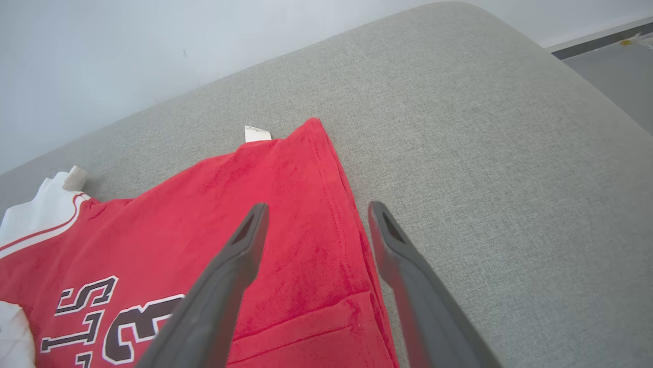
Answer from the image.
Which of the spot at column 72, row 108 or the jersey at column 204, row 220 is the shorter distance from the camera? the jersey at column 204, row 220
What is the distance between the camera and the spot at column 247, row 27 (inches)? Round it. 19 in
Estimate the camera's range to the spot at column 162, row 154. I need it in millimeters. 302 mm
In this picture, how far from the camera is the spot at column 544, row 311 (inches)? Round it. 6 in
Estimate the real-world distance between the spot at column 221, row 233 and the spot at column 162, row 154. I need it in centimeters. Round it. 16 cm
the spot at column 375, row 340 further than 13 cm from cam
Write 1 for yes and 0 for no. 1
